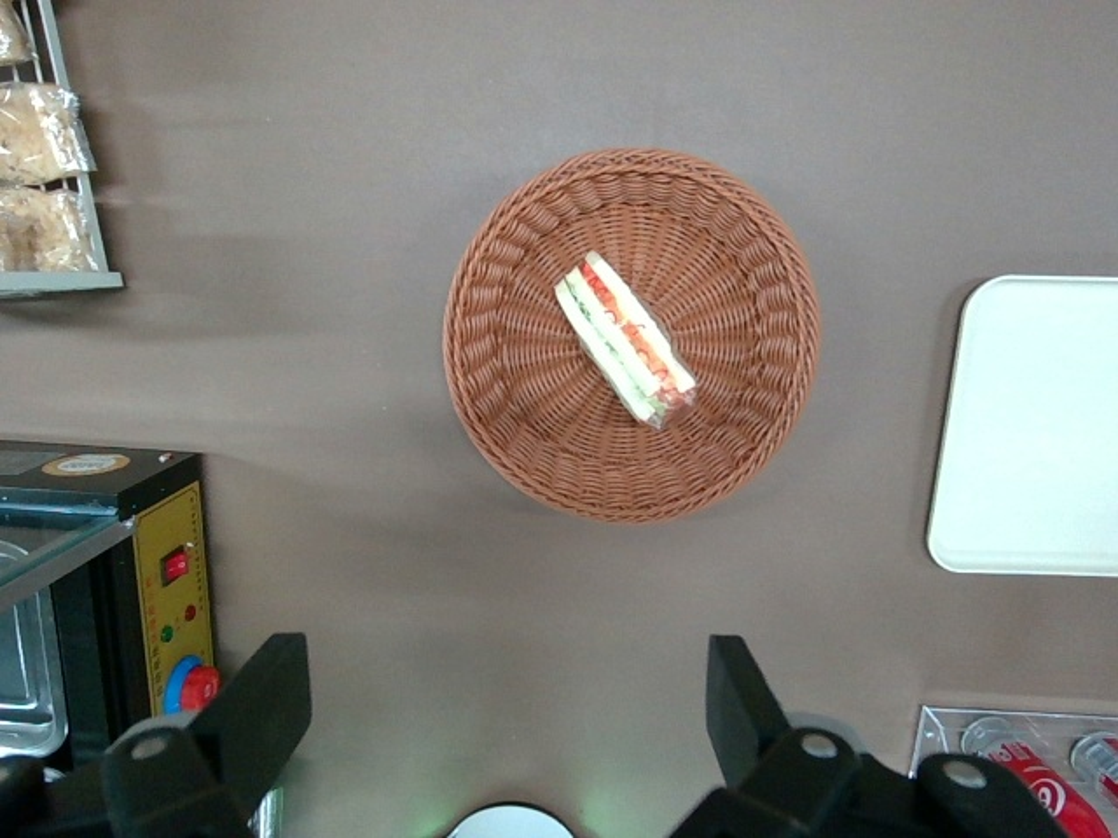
- Measured from the camera's view, what's the offset of the round woven wicker basket at pixel column 696, row 243 from the tray at pixel column 1026, row 480 in left/right, up/down and forward/back?
A: left: 12.0 in, down: 7.8 in, back: 2.0 in
B: right: 12.0 in, down: 7.8 in, back: 2.0 in
C: left: 12.0 in, up: 7.8 in, back: 2.0 in
D: right: 12.0 in, up: 7.8 in, back: 2.0 in
- C
- Would the round woven wicker basket at pixel column 696, row 243 turn out narrow enough for fingers spreading to 20 in?
A: Yes
B: No
- A
